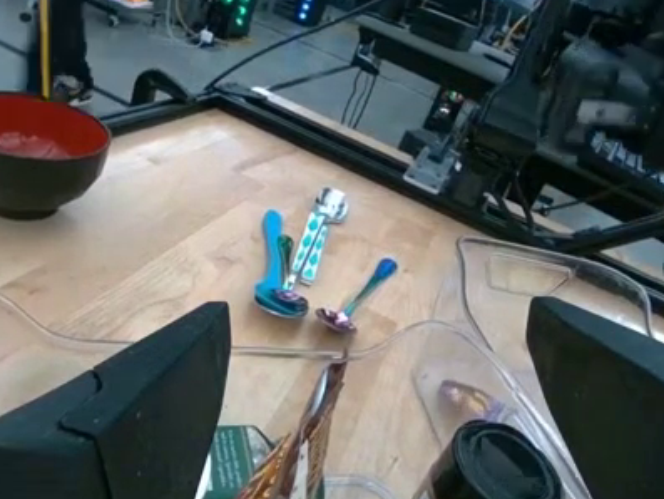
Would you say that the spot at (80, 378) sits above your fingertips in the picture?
no

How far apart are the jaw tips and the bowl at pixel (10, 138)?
40.8 cm

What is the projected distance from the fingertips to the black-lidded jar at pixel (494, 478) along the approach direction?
5.5 cm

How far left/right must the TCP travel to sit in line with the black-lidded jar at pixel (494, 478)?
right 5.1 cm

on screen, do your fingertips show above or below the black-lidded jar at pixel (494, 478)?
above

